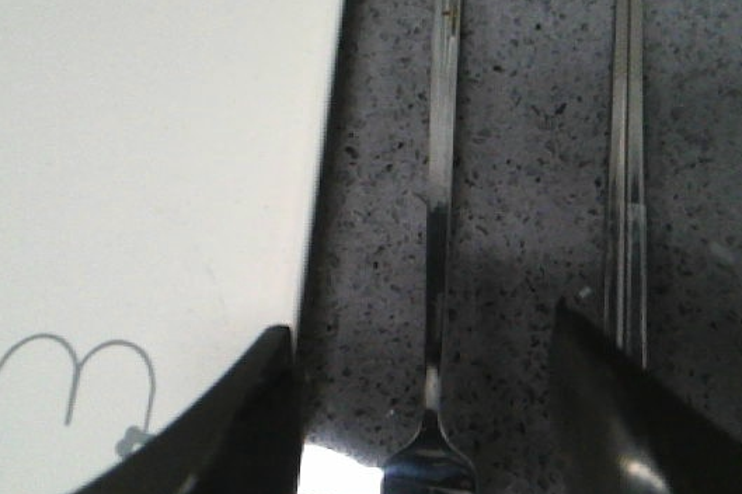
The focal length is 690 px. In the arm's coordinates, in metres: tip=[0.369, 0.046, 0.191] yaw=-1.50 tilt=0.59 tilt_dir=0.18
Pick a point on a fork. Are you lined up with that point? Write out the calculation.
Fork: at (429, 484)
Where the gripper would land: (446, 359)
Error right in the image ≈ -0.004 m
Error up in the image ≈ -0.029 m
Image right, in the arm's axes = (cos(yaw), sin(yaw)) = (cos(-1.50), sin(-1.50)) = (0.071, -0.997)
Image up, in the arm's axes = (-sin(yaw), cos(yaw)) = (0.997, 0.071)
Move = error right × image right + error up × image up = -0.004 × (0.071, -0.997) + (-0.029) × (0.997, 0.071) = (-0.029, 0.002) m
Goal = tip + move = (0.369, 0.046) + (-0.029, 0.002) = (0.340, 0.048) m
Distance to move = √((-0.029)² + 0.002²) = 0.029 m
Lined up (within 0.02 m)? 0.029 ≥ 0.02, so no
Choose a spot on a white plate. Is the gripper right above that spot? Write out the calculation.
White plate: at (154, 0)
Where the gripper would land: (446, 359)
Error right in the image ≈ -0.086 m
Error up in the image ≈ 0.107 m
Image right, in the arm's axes = (cos(yaw), sin(yaw)) = (cos(-1.50), sin(-1.50)) = (0.071, -0.997)
Image up, in the arm's axes = (-sin(yaw), cos(yaw)) = (0.997, 0.071)
Move = error right × image right + error up × image up = -0.086 × (0.071, -0.997) + 0.107 × (0.997, 0.071) = (0.101, 0.093) m
Goal = tip + move = (0.369, 0.046) + (0.101, 0.093) = (0.470, 0.139) m
Distance to move = √(0.101² + 0.093²) = 0.137 m
Lined up (within 0.02 m)? 0.137 ≥ 0.02, so no
